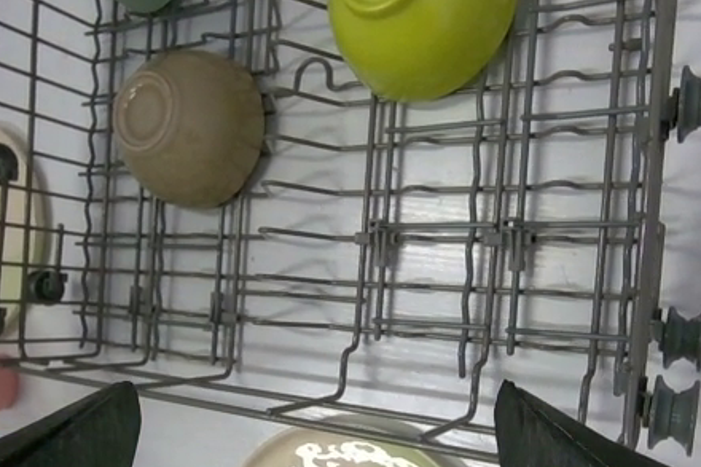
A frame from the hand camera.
### To push the tan bowl at (x=190, y=105) off the nearer of the photo's left and right edges, which side of it do I poke, right or left?
right

### Because of the tan bowl at (x=190, y=105), which side of the frame is the risky lane, left or right?
left

